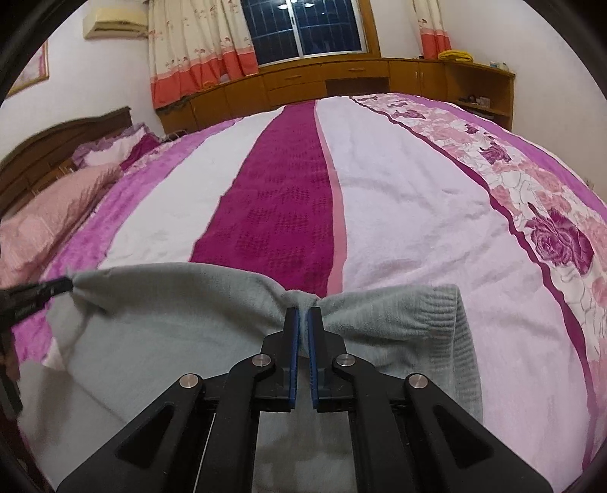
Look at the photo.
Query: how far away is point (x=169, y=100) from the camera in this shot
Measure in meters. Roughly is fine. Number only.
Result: 1.68
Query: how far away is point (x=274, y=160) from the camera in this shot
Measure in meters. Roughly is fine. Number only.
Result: 0.44
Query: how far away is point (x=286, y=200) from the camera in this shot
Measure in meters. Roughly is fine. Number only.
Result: 0.30
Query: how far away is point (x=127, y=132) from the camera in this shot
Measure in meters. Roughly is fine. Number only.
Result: 1.24
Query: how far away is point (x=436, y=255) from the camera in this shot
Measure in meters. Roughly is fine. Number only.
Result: 0.18
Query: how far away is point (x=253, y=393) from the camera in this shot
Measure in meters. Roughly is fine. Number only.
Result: 0.06
